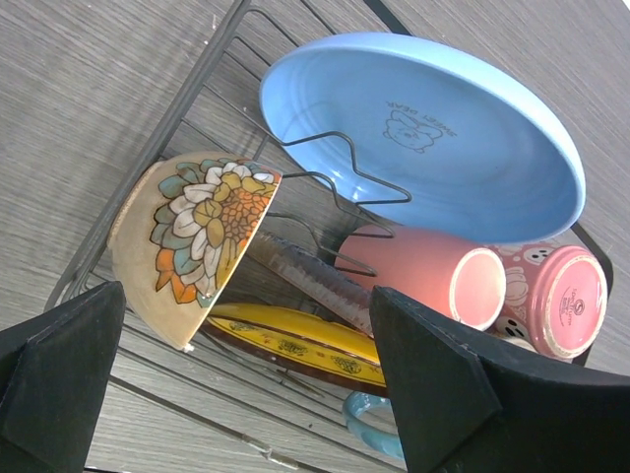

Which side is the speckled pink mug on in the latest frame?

Right.

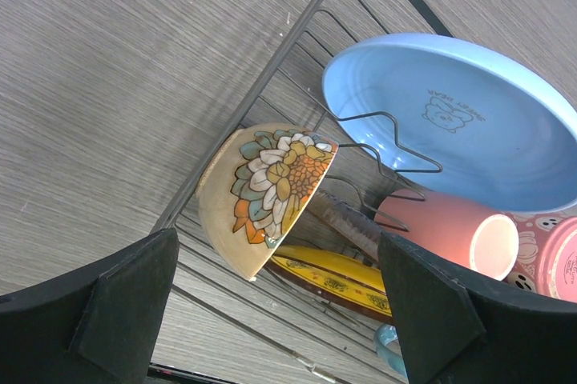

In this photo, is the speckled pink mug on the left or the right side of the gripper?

Right.

